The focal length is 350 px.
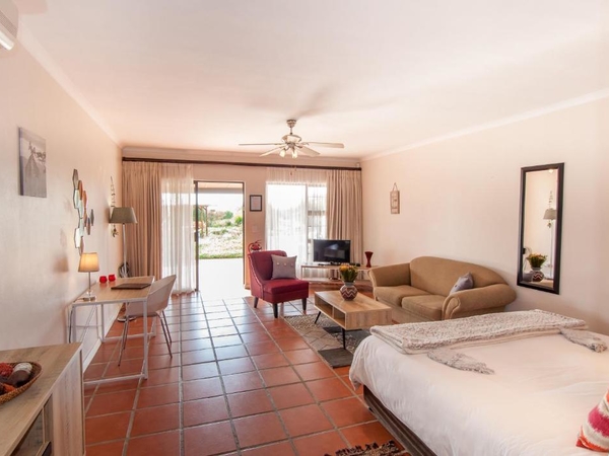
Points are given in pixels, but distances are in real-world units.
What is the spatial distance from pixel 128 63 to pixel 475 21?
2.37 meters

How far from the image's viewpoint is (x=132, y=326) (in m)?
4.48

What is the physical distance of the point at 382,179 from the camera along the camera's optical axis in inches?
259

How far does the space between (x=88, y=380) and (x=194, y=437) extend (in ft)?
4.43

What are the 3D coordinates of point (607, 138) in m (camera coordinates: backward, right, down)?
(-3.17, 2.71, -0.80)

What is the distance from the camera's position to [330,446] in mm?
2239

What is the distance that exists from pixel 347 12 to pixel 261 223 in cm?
503

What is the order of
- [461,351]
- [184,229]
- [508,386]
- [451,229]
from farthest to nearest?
[184,229] → [451,229] → [461,351] → [508,386]

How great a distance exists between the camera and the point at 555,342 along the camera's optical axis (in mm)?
2590

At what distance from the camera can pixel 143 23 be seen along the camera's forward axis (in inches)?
80.0

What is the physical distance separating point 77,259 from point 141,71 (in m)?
1.82

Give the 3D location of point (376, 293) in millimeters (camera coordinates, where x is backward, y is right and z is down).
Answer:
(-5019, 1025, 943)

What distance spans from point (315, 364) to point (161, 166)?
4415mm

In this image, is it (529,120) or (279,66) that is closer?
(279,66)

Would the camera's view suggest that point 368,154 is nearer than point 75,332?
No

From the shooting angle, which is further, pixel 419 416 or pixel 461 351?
pixel 461 351

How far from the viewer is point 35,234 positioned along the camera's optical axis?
7.33 ft

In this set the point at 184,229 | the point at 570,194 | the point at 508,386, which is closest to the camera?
the point at 508,386

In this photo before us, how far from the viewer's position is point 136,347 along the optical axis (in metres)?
3.82

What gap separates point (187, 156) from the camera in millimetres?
6196

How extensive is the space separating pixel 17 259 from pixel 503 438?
268cm

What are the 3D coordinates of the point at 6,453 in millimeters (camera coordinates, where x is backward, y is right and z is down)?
(-1070, -939, 712)

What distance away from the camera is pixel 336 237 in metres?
7.15
